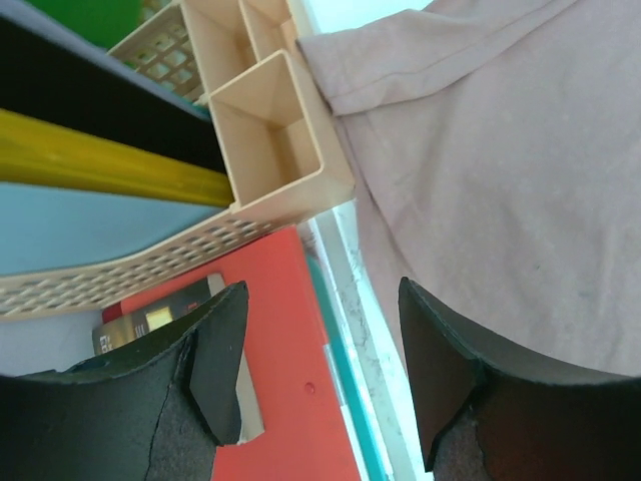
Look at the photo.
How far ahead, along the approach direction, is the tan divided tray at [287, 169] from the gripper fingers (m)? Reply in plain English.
Moving straight along its axis, the tool tip reaches the level of the tan divided tray at [287, 169] after 0.178 metres.
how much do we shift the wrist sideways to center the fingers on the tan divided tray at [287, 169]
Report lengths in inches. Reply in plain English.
The side offset from the fingertips to the tan divided tray at [287, 169] works out to 1.2 inches to the left.
